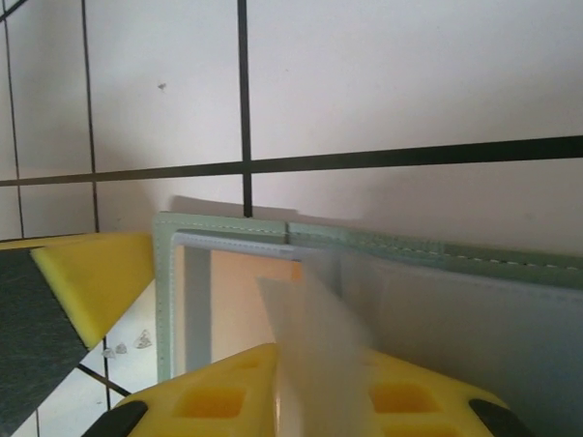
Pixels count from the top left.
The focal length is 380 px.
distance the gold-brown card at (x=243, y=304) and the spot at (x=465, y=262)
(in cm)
I get 6.7 cm.
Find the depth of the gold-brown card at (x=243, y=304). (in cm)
The depth is 11.9 cm.
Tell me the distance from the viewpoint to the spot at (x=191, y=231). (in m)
Estimated at 0.133 m.
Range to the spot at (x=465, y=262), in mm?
Roughly 80 mm from the viewpoint.
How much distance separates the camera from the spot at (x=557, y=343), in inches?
2.7 in, roughly.
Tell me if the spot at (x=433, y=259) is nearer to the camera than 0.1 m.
yep
